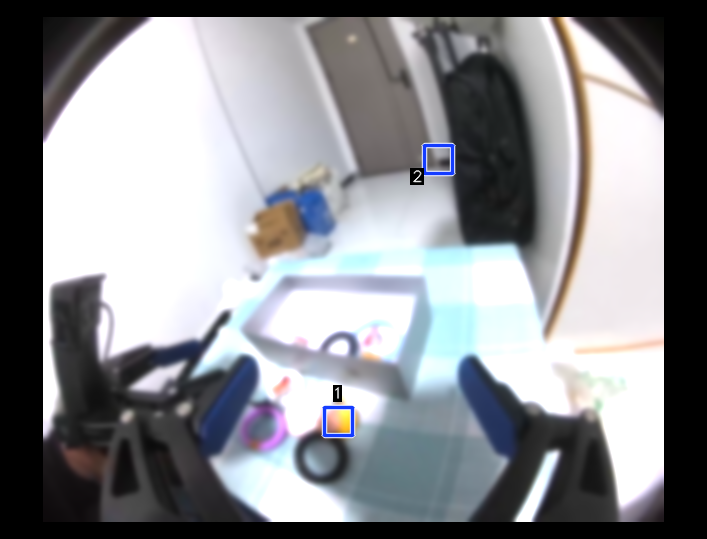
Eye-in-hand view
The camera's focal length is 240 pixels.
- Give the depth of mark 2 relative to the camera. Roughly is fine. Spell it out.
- Two hundred eleven centimetres.
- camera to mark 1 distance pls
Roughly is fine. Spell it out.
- Seventeen centimetres.
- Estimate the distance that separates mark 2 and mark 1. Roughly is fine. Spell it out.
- Two hundred fifty-three centimetres.
